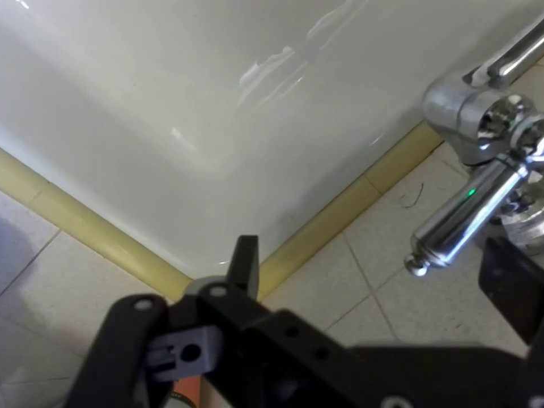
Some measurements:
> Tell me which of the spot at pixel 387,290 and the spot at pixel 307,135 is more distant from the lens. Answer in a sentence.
Between the spot at pixel 307,135 and the spot at pixel 387,290, the one that lies farther from the camera is the spot at pixel 307,135.
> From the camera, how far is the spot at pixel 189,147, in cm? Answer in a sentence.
The range from the camera to the spot at pixel 189,147 is 51.0 centimeters.
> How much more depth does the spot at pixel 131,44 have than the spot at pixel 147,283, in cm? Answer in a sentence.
The depth offset of the spot at pixel 131,44 relative to the spot at pixel 147,283 is 6.7 centimeters.
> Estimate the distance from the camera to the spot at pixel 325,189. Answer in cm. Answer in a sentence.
The range from the camera to the spot at pixel 325,189 is 40.1 centimeters.
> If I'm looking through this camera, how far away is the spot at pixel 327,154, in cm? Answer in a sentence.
The z-distance from the camera to the spot at pixel 327,154 is 41.0 centimeters.
